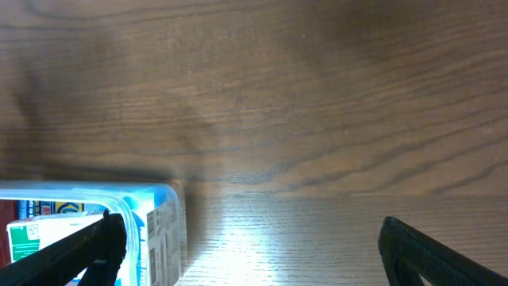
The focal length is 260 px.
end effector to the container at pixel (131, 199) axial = 4in
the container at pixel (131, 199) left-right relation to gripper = Left
